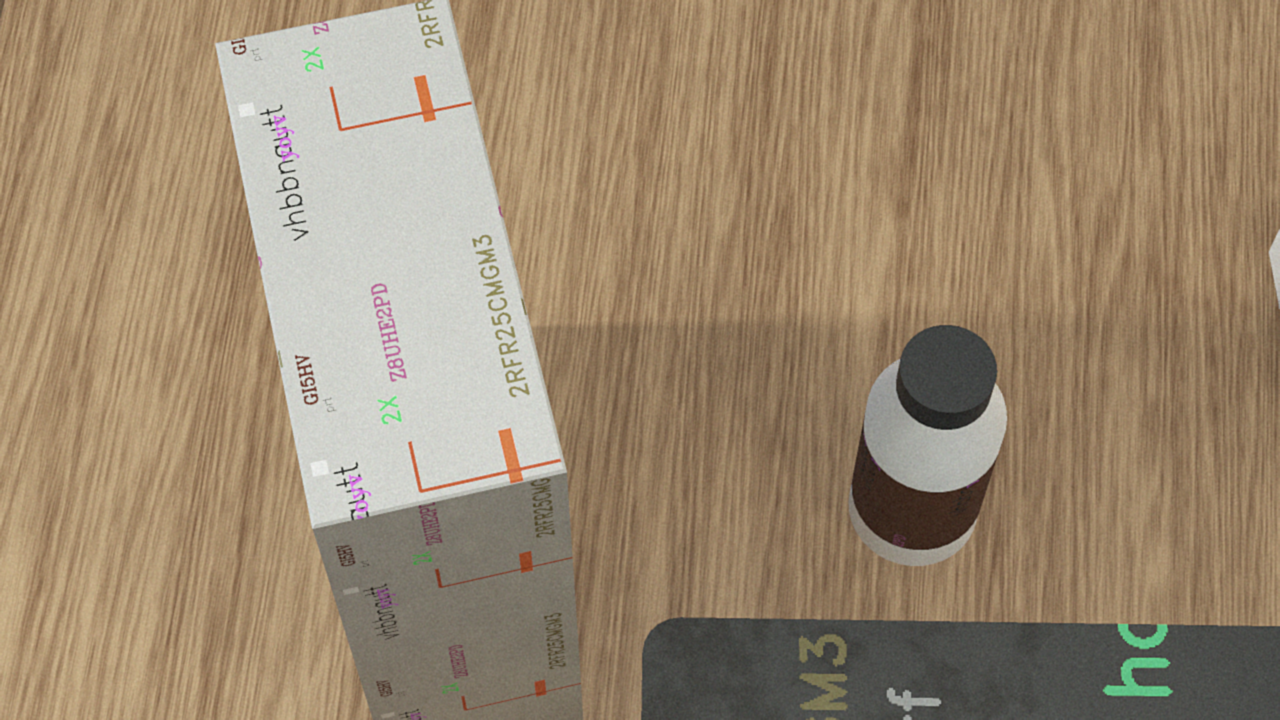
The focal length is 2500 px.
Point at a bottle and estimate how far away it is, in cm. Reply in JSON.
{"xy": [928, 447], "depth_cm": 78.2}
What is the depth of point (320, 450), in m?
0.647
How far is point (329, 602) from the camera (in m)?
0.853
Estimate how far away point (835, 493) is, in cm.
87.0
